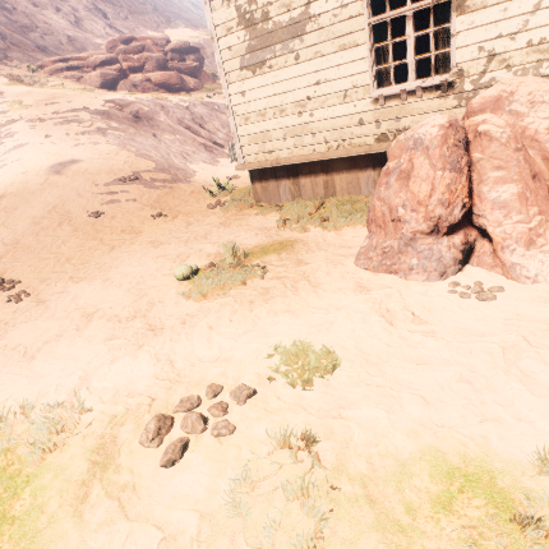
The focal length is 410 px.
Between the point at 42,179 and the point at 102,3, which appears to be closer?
the point at 42,179

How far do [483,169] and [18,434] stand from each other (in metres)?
5.27

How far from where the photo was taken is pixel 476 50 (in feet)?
22.2

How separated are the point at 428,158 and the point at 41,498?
4.66m

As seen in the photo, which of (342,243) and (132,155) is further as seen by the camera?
(132,155)

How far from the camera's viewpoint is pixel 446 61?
717 cm

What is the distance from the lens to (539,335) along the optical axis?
10.9 feet

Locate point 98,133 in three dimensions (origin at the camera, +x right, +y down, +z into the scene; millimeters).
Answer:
(-7938, -6253, 18791)

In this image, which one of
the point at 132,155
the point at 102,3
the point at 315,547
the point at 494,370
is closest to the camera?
the point at 315,547

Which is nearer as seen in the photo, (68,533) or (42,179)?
(68,533)

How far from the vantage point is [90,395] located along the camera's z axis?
3.75m

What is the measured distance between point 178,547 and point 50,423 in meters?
1.80

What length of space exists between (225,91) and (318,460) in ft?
28.4

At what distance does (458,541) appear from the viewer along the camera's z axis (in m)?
1.91

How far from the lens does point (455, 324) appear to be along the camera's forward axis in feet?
12.2

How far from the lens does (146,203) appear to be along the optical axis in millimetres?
12948

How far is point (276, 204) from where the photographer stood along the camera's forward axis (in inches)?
381

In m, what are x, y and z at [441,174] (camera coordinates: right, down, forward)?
(1.76, -1.04, 4.50)

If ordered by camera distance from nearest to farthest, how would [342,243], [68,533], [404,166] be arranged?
[68,533], [404,166], [342,243]

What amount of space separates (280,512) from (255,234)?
6091mm

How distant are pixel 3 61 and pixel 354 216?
118 ft

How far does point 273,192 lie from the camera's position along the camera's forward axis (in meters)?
9.90

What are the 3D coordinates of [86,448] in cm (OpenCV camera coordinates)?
(-148, 137, 305)
